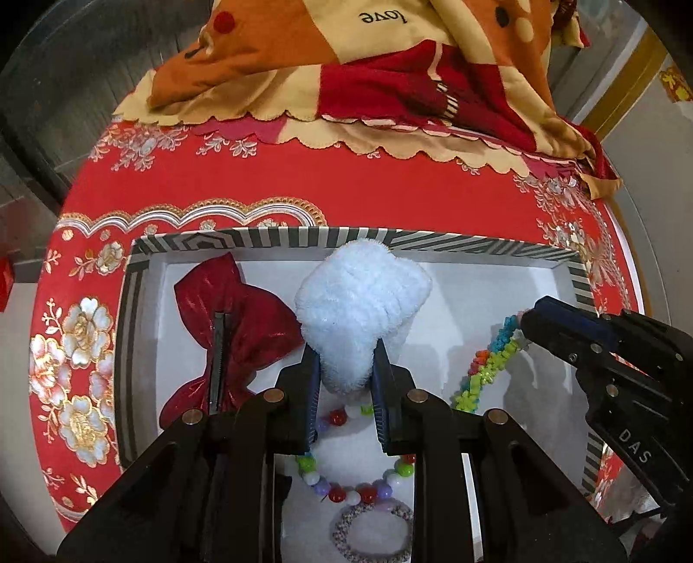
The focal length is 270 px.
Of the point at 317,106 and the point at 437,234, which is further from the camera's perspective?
the point at 317,106

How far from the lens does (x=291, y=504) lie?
112 millimetres

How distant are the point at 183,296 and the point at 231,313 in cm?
3.5

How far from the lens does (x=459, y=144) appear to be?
0.228 metres

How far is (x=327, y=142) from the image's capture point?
20.2 cm

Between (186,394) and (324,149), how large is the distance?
20.2 cm

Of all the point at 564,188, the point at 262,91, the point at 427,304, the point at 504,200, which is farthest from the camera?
the point at 564,188

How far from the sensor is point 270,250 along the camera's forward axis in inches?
5.78

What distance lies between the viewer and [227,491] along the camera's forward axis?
42 mm

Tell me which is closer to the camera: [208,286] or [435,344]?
[208,286]

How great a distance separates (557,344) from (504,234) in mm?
129

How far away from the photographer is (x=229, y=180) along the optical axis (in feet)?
0.595

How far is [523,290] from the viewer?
0.590ft

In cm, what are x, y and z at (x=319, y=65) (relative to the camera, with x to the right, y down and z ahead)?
(-2.3, -21.5, 19.8)

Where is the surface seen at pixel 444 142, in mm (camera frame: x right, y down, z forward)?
(100, -138, 223)

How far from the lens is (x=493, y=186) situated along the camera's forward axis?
21.9 cm

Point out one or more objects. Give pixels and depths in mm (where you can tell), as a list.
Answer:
- striped box [277, 236]: 134 mm
- white fluffy scrunchie [362, 303]: 112 mm
- bright chip-bead strand [487, 368]
- multicoloured bead bracelet [355, 487]

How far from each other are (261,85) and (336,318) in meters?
0.231
